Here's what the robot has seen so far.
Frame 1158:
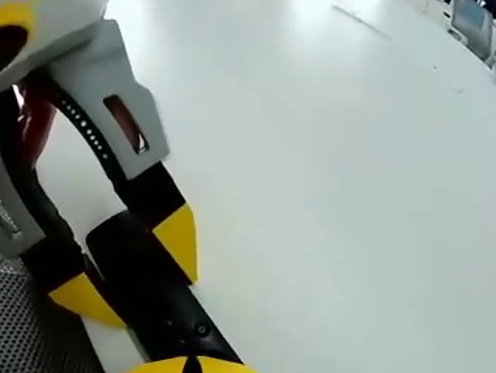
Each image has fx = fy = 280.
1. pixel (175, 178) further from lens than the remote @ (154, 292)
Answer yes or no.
yes
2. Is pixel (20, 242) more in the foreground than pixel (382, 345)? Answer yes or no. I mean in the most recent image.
yes
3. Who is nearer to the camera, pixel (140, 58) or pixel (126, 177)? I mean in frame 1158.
For pixel (140, 58) versus pixel (126, 177), closer to the camera is pixel (126, 177).
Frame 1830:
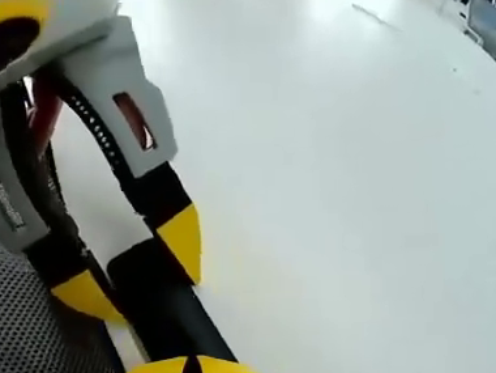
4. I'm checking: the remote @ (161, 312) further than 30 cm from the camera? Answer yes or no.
no
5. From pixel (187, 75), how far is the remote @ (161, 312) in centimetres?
Between pixel (187, 75) and the remote @ (161, 312), the distance is 22.6 cm.
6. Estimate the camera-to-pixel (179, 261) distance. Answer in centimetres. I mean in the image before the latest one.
Pixel (179, 261) lies at roughly 14.2 cm from the camera.
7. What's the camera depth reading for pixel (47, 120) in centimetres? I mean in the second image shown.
The distance between the lens and pixel (47, 120) is 10.6 cm.
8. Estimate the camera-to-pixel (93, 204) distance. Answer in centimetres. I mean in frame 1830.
Looking through the camera, pixel (93, 204) is about 17.6 cm away.
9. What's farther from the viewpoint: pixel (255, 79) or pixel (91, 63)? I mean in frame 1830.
For pixel (255, 79) versus pixel (91, 63), the deeper object is pixel (255, 79).
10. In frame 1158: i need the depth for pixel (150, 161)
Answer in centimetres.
Seen from the camera, pixel (150, 161) lies at a depth of 11.9 cm.
